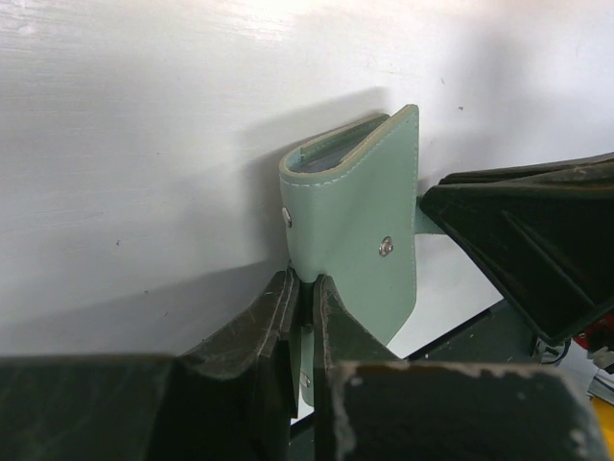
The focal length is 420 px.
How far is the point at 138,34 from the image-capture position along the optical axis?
0.357 feet

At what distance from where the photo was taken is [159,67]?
11.5 centimetres

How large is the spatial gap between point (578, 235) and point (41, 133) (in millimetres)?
176

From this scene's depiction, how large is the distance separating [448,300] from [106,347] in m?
0.203

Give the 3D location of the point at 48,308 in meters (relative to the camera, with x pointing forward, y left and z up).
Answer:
(0.114, 0.070, -0.021)

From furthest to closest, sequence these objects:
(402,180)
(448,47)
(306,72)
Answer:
1. (448,47)
2. (402,180)
3. (306,72)

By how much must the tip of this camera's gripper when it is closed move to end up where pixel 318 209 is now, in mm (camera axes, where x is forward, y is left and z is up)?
(-24, -3, 24)

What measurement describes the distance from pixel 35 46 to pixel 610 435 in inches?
34.76

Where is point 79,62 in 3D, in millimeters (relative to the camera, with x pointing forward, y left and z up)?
(103, 55, 41)

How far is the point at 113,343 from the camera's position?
12.8 cm

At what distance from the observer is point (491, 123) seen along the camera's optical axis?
23.6cm

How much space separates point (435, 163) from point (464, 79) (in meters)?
0.044

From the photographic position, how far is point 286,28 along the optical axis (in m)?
0.136

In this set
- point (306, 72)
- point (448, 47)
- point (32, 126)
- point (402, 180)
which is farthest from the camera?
point (448, 47)

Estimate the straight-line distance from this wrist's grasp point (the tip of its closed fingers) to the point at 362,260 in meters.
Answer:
0.023

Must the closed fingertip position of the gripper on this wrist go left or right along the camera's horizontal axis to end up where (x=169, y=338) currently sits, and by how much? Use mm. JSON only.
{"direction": "left", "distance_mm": 46}

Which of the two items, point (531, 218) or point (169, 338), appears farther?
point (531, 218)

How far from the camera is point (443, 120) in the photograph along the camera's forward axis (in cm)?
20.5

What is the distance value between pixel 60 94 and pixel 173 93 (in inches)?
1.10

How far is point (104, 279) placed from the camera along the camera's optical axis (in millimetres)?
121

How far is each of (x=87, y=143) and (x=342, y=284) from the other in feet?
0.299

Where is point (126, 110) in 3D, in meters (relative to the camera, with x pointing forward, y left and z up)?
(0.112, 0.048, 0.032)

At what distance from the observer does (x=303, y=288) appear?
0.124 m

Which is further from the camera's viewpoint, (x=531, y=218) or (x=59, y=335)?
(x=531, y=218)

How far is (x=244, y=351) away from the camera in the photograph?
7.9cm

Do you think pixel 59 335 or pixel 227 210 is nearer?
pixel 59 335

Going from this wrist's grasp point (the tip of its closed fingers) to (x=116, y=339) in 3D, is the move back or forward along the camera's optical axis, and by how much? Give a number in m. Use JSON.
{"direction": "back", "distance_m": 0.021}
